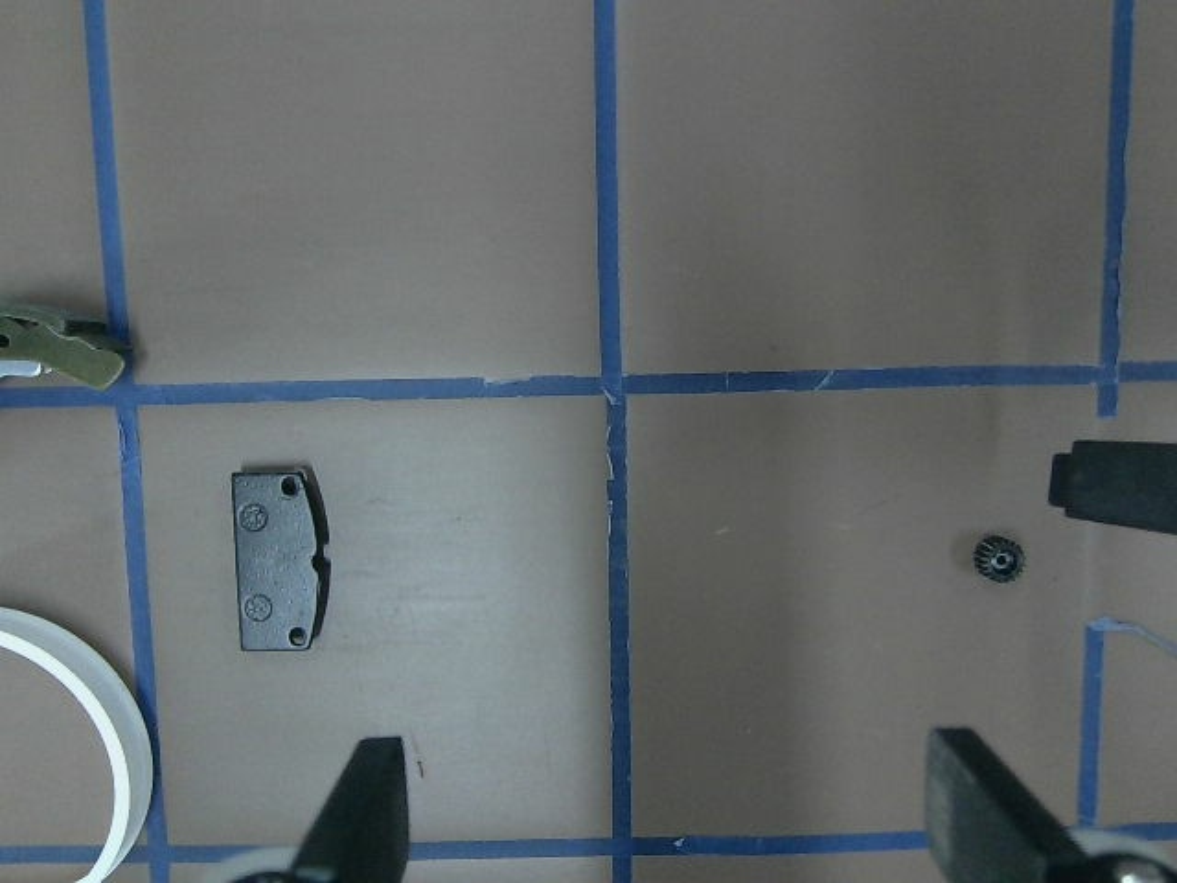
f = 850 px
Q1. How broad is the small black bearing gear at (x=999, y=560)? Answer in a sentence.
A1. To grasp the small black bearing gear at (x=999, y=560), the gripper must open about 0.024 meters.

